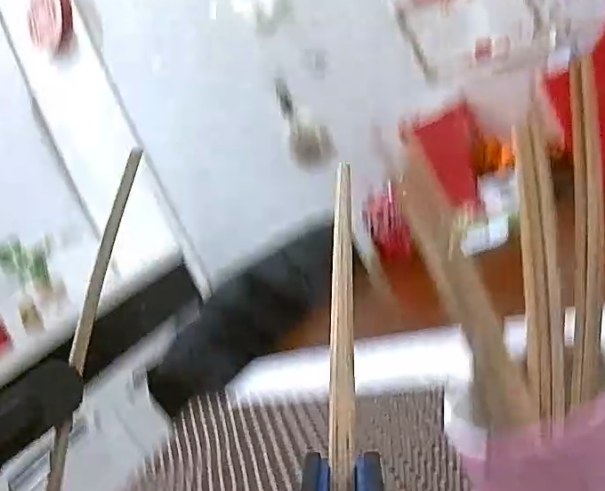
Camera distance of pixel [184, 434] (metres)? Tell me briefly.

The depth of pixel [184, 434] is 0.592 metres.

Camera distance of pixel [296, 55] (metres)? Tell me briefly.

The depth of pixel [296, 55] is 1.186 metres.

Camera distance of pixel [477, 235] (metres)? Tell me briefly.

The depth of pixel [477, 235] is 0.785 metres.

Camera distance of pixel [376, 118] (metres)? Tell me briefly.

The depth of pixel [376, 118] is 1.148 metres.

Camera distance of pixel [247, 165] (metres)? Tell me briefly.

The depth of pixel [247, 165] is 1.369 metres.

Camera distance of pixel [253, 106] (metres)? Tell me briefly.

The depth of pixel [253, 106] is 1.296 metres.

